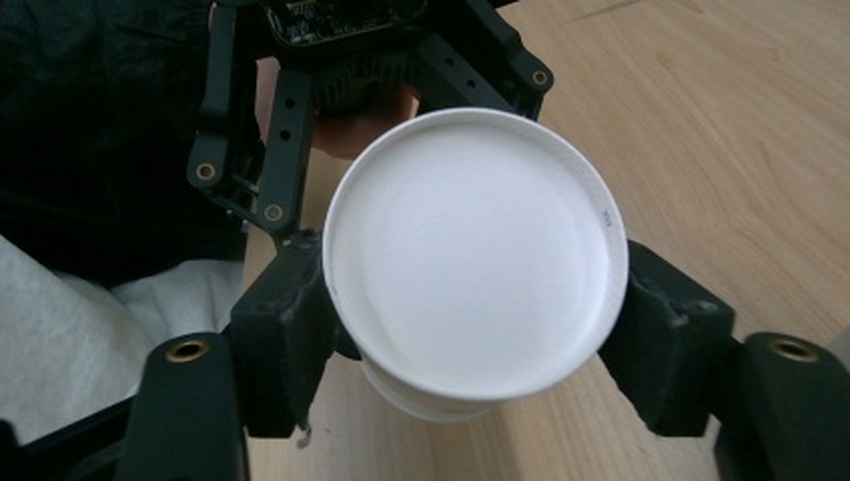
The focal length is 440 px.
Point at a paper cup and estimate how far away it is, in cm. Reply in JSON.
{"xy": [476, 257], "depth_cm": 7.5}
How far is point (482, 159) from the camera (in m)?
0.08
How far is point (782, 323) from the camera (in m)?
0.20
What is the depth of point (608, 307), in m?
0.07
